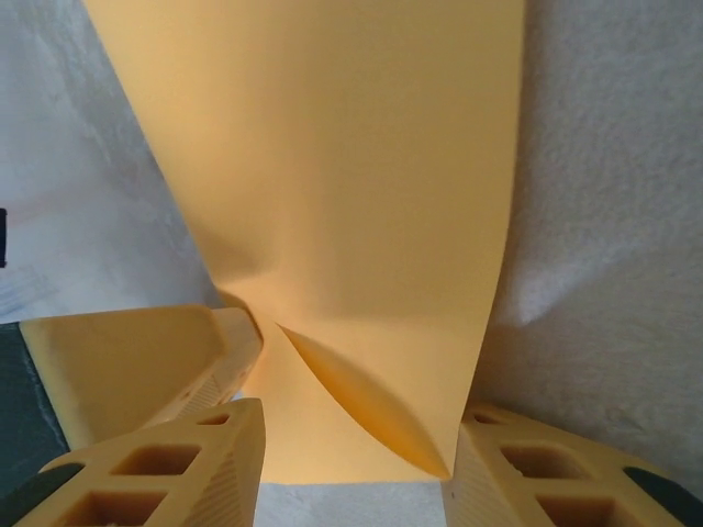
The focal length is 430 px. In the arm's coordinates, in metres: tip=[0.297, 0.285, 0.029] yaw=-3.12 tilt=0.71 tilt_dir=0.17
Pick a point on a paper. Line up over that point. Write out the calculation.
Paper: pixel (352, 187)
Spot straight below the gripper: (385, 383)
Gap right in the image ~ -0.012 m
Gap up in the image ~ 0.046 m
Image right, in the arm's axes = (cos(yaw), sin(yaw)) = (cos(-3.12), sin(-3.12)) = (-1.000, -0.022)
Image up, in the arm's axes = (-sin(yaw), cos(yaw)) = (0.022, -1.000)
Move = gap right * image right + gap up * image up = -0.012 * (-1.000, -0.022) + 0.046 * (0.022, -1.000) = (0.013, -0.046) m
New position = tip + move = (0.297, 0.285) + (0.013, -0.046) = (0.310, 0.239) m
Length of the move = sqrt(0.013**2 + (-0.046)**2) = 0.048 m
Already lined up (within 0.02 m)? 0.048 >= 0.02, so no
